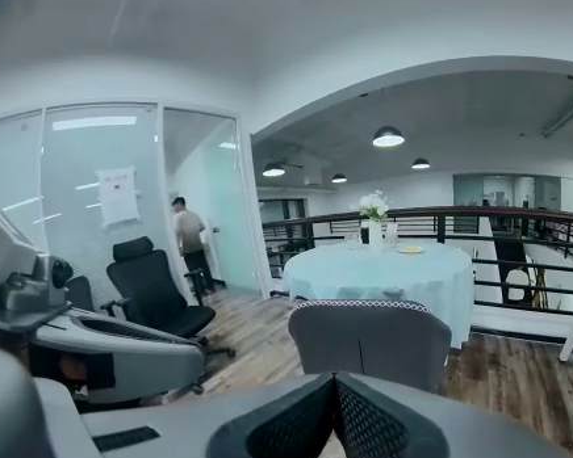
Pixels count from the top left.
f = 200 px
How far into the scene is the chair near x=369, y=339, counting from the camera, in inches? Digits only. 13.1
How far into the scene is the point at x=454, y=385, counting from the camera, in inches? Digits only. 25.0
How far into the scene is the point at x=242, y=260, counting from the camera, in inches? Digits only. 110.1
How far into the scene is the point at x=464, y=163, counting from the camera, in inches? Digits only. 169.0
